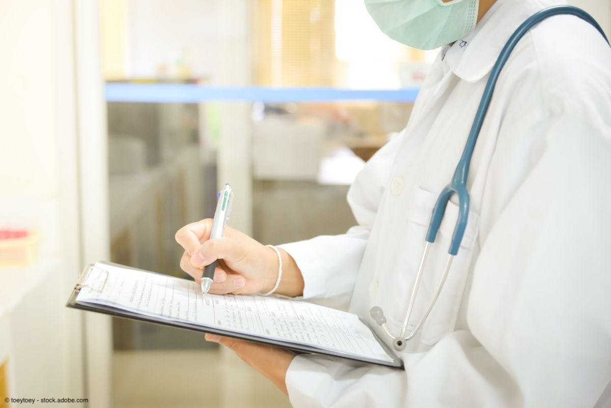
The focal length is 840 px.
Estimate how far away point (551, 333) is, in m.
0.699
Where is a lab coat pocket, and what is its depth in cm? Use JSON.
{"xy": [433, 268], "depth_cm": 81.6}
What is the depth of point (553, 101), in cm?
70.6
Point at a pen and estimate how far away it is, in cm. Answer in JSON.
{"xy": [217, 232], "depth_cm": 89.4}
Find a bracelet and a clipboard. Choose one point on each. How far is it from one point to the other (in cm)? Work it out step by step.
Bracelet: pixel (278, 272), depth ≈ 94.9 cm
Clipboard: pixel (212, 330), depth ≈ 74.5 cm
Difference across the image ≈ 6.3 cm
Depth difference = 94.9 − 74.5 = 20.4 cm
Distance = √(difference across the image² + depth difference²) = √(6.3² + 20.4²) = 21.4 cm
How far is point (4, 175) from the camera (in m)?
1.366
